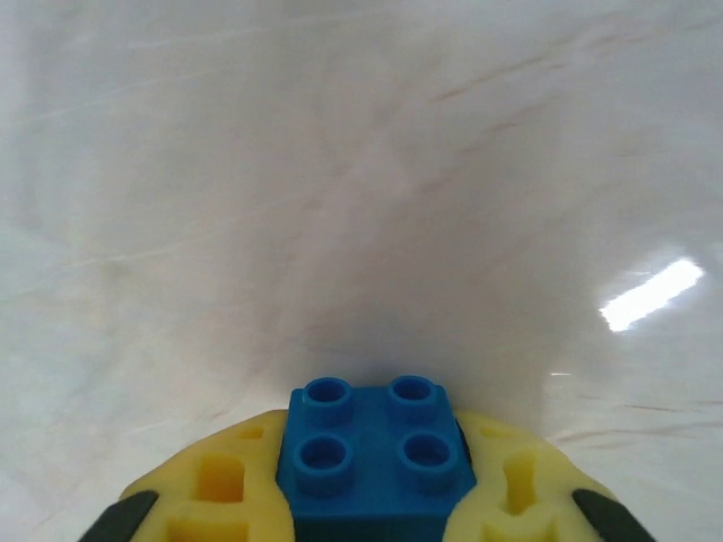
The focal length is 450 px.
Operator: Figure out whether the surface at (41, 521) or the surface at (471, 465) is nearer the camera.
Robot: The surface at (471, 465), by the look of it.
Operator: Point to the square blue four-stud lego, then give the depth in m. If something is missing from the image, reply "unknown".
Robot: (379, 457), 0.07 m
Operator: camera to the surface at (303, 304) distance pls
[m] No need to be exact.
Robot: About 0.09 m from the camera.
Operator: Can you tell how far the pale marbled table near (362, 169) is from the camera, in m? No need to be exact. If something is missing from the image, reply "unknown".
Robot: About 0.08 m.
